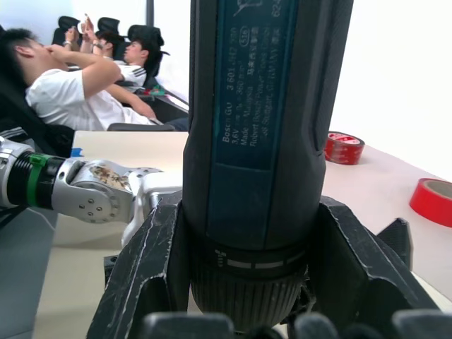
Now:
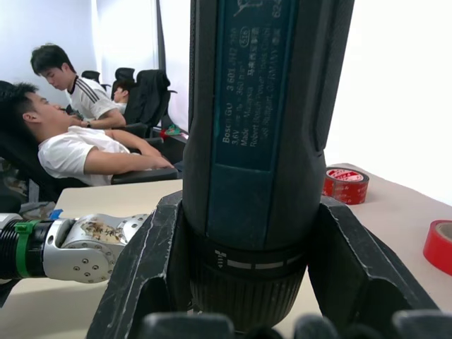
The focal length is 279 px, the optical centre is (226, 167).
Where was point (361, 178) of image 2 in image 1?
[357, 142]
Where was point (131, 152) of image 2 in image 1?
[123, 106]
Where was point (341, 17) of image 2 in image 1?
on the gripper
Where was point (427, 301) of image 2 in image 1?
on the gripper
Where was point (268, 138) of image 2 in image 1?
on the gripper
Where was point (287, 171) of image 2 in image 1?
on the gripper
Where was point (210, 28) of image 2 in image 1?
on the gripper
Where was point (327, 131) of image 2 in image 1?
on the gripper
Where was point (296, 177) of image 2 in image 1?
on the gripper
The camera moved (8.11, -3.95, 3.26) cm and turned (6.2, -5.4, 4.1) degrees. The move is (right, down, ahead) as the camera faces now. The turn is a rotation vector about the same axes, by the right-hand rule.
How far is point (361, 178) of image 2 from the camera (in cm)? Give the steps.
In image 1: (357, 142)
Lens distortion: small
Without the rotation = (357, 142) rotated by (-6.2, 5.4, -4.1) degrees = (389, 161)
Parallax in x = 389 - 361 = 28 px
Pixels from centre = 389 - 226 = 163 px
Depth = (focal length * move right - pixels from centre * move ahead) / parallax = (279 * 8.11 - 163 * 3.26) / 28 = (2262.69 - 531.38) / 28 = 1731.31 / 28 = 61.8 cm
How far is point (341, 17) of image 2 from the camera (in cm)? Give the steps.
In image 1: it moves with the camera, so can't triangulate
Depth: about 5.6 cm
